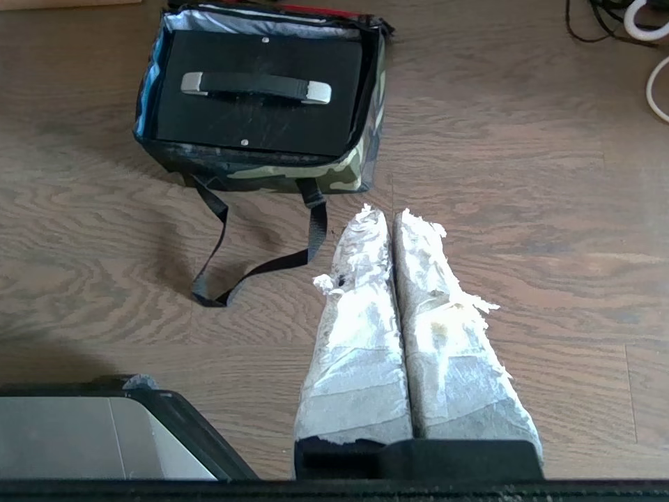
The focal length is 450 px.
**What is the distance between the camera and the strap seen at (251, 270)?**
It's 69.0 centimeters away.

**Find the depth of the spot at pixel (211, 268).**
About 70.0 centimeters.

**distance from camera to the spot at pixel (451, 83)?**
The camera is 72.9 centimeters from the spot at pixel (451, 83).

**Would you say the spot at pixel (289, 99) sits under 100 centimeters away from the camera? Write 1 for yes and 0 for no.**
1

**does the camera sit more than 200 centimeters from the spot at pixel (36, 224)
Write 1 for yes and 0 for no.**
0

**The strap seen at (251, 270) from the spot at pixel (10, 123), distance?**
Around 51.6 centimeters, point to point.

